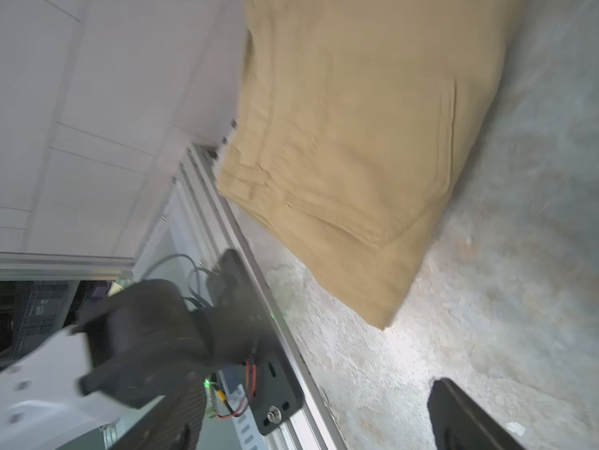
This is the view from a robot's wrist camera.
Input: Tell me how far into the scene point (525, 32) sits, measured from the camera. Give it in inches. A rough figure will do.
Output: 7 inches
Input: Estimate the true distance between point (376, 99) and point (41, 405). Give it in inches. A rough figure will do.
Output: 13 inches
Input: How far away from the viewer does point (376, 99) sit in inches? A rough figure will do.
Output: 8 inches
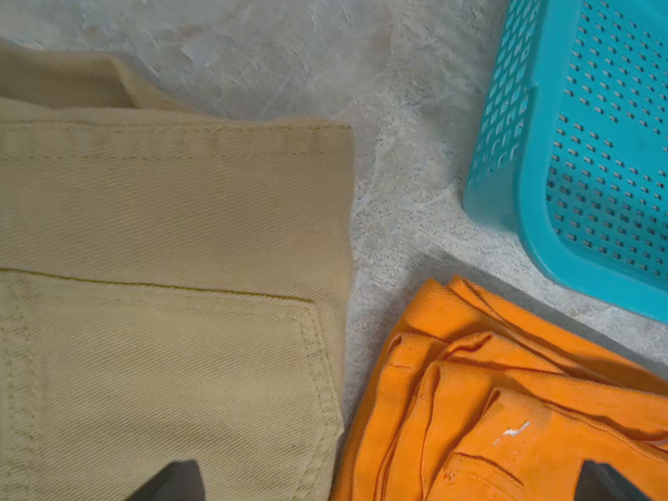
Input: Tell me how far into the scene point (644, 218) sits, measured from the camera. Give it in inches. A rough figure will do.
Output: 10 inches
Input: Estimate the true distance between point (216, 409) and point (82, 129). Give it in inches. A rough figure will do.
Output: 5 inches
Input: How far away from the viewer does point (82, 129) sit in inches? A rough figure will do.
Output: 7 inches
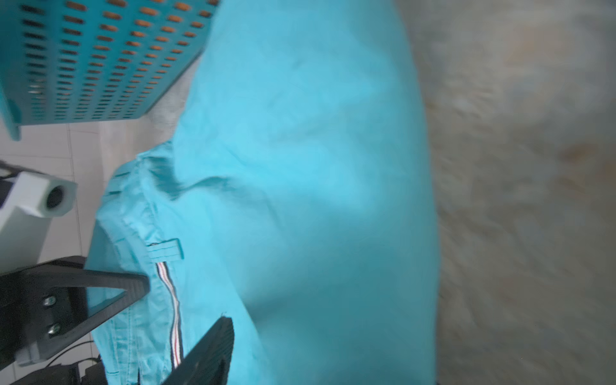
Input: Tell me how far into the scene point (66, 28) sits, measured from the camera. Give it in inches. A rough figure will do.
Output: 5 inches
Input: Estimate the true distance between point (137, 251) and point (457, 25). Give it in inches. A rough figure will do.
Output: 10 inches
Input: How far away from the viewer does point (111, 323) sit in inches? A rough figure will do.
Output: 8 inches
